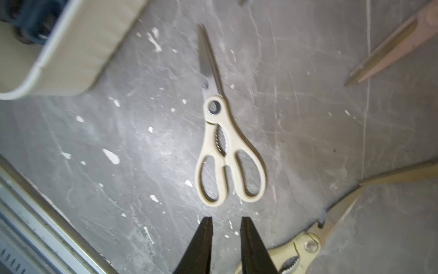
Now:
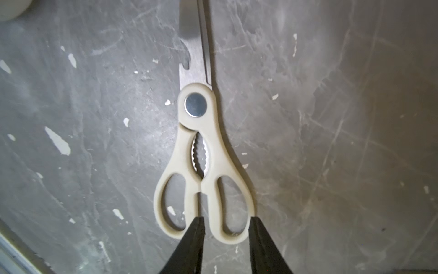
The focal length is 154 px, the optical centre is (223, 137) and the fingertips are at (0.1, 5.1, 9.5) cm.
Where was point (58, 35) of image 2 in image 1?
[108, 92]
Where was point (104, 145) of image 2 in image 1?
[139, 149]
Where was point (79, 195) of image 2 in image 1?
[126, 192]
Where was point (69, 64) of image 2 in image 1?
[115, 106]
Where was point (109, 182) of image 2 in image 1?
[145, 175]
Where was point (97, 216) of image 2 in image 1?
[140, 205]
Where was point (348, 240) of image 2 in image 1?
[314, 167]
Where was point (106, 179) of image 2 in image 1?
[143, 173]
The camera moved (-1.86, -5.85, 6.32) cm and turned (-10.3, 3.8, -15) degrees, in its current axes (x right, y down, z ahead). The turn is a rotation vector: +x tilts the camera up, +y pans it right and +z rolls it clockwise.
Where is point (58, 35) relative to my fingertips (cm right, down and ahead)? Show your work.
In image 1: (108, 92)
Lens distortion: small
Without the rotation = (108, 92) rotated by (10.3, -3.8, 15) degrees = (101, 21)
Parallax in x = 101 - 58 = 43 px
Pixels from centre = 101 - 223 = -122 px
Depth = (focal length · move right - pixels from centre · move ahead) / parallax = (154 · (-1.86) - (-122) · 6.32) / 43 = (-286.44 - (-771.04)) / 43 = 484.6 / 43 = 11.3 cm
Right of the camera ≈ -12.1 cm
Down from the camera ≈ -7.0 cm
From the fingertips = (right, down, depth) - fingertips = (-12.1, -7.0, 11.3) - (0.1, 5.1, 9.5) = (-12.2, -12.1, 1.8) cm
If I closed now, would that point be between the fingertips? no
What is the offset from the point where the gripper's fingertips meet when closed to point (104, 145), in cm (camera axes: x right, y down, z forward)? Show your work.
In image 1: (139, 149)
Lens distortion: small
Without the rotation = (139, 149) rotated by (10.3, -3.8, 15) degrees = (127, 97)
Parallax in y = 97 - 145 = -48 px
Pixels from centre = 97 - 137 = -40 px
Depth = (focal length · move down - pixels from centre · move ahead) / parallax = (154 · (-5.85) - (-40) · 6.32) / (-48) = (-900.9 - (-252.8)) / (-48) = -648.1 / (-48) = 13.5 cm
Right of the camera = (x - centre x) · depth / focal length = (104 - 223) · 13.5 / 154 = -10.4 cm
Down from the camera = (y - centre y) · depth / focal length = (145 - 137) · 13.5 / 154 = 0.7 cm
From the fingertips = (right, down, depth) - fingertips = (-10.4, 0.7, 13.5) - (0.1, 5.1, 9.5) = (-10.5, -4.4, 4.0) cm
If I closed now, would that point be between the fingertips? no
